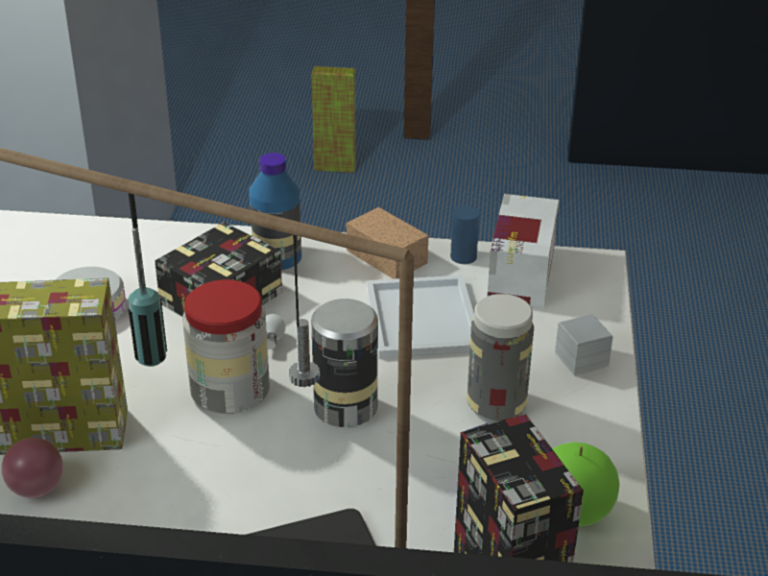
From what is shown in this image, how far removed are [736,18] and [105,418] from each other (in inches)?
85.43

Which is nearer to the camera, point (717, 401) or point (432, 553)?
point (432, 553)

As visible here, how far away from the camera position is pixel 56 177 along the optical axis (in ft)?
7.763

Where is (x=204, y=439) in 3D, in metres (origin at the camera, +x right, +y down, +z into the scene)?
(-0.182, 0.153, 1.263)

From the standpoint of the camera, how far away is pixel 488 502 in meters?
0.996

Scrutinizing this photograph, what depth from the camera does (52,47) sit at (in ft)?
7.248

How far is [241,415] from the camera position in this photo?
1.293m

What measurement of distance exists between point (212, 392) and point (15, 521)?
2.025ft

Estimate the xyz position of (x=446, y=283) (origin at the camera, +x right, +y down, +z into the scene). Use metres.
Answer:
(0.075, -0.005, 1.481)

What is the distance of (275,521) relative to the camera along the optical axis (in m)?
1.171

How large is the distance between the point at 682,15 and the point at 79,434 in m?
2.132

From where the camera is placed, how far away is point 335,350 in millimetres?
1216

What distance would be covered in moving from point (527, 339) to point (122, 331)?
18.49 inches

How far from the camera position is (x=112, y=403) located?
121.4 centimetres

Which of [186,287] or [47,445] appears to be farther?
[186,287]

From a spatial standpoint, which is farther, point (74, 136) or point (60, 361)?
point (74, 136)

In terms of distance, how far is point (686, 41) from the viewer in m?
2.978
